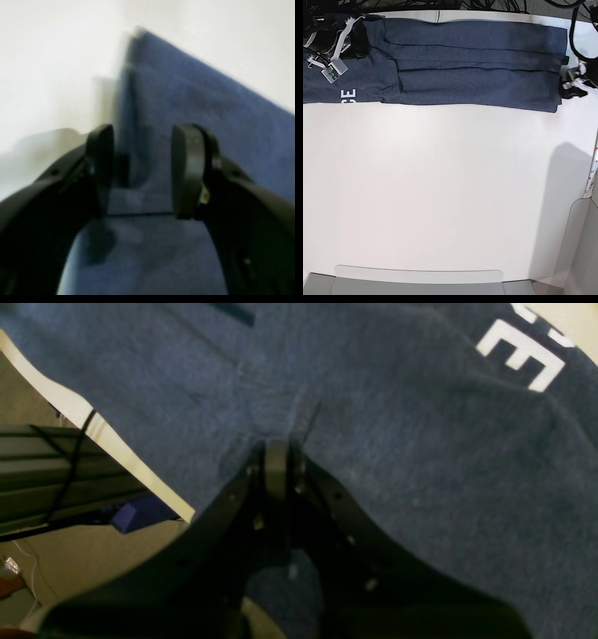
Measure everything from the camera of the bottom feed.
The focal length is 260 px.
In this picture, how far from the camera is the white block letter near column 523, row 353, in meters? 0.112 m
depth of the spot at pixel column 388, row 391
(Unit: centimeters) 11.9 cm
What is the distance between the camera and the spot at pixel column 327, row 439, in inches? 4.9 in
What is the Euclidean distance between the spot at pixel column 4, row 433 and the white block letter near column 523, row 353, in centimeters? 28.0 cm
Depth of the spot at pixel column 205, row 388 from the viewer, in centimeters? 15.1 cm
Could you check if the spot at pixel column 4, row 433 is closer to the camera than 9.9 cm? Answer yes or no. No
